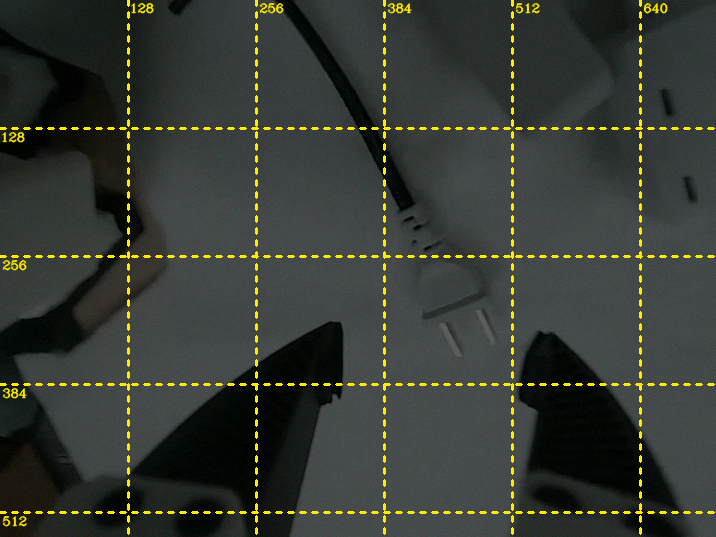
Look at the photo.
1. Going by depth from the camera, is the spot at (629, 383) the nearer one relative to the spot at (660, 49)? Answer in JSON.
{"result": false}
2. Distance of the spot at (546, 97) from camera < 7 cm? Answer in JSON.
{"result": false}
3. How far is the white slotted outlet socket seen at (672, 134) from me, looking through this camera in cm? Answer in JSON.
{"result_cm": 12.7}
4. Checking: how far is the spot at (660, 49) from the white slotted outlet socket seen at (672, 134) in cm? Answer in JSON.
{"result_cm": 2.1}
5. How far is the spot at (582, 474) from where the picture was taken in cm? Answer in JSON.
{"result_cm": 8.0}
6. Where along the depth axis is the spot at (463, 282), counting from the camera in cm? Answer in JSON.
{"result_cm": 17.3}
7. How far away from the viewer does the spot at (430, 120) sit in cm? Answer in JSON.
{"result_cm": 15.2}
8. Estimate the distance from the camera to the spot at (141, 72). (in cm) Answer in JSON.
{"result_cm": 15.7}
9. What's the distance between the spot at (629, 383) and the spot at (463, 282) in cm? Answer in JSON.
{"result_cm": 7.2}
